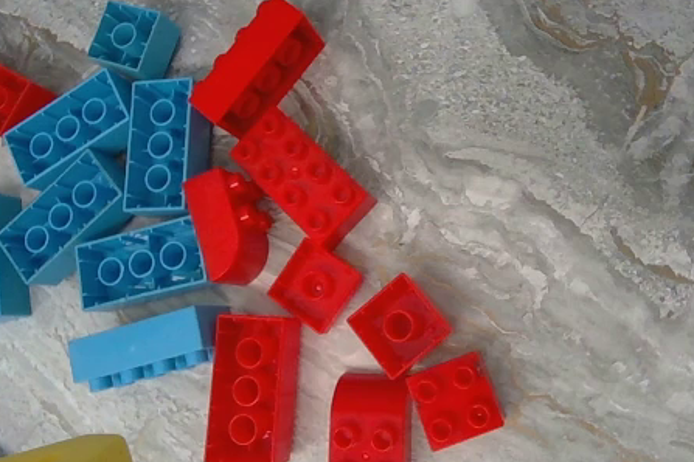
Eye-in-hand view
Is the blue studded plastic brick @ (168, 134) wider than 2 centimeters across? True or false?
True

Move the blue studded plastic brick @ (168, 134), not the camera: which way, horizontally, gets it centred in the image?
Right

